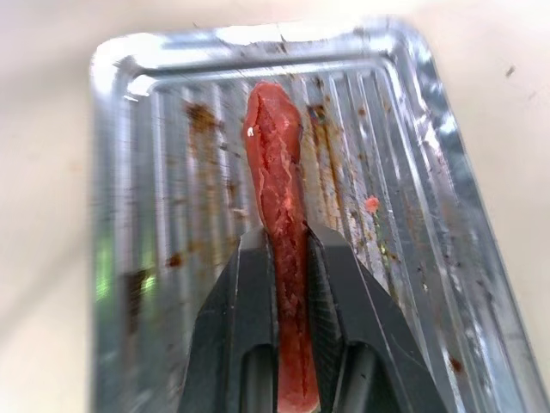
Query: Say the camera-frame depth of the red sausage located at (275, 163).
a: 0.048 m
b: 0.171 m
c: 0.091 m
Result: c: 0.091 m
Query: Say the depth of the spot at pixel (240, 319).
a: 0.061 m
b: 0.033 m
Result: a: 0.061 m
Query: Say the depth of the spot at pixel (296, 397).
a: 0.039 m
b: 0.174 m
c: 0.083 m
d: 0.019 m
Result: c: 0.083 m
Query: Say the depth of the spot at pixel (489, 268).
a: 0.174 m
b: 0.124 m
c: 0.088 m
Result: b: 0.124 m
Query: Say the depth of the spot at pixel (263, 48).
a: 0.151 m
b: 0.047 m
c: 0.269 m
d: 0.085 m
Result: a: 0.151 m
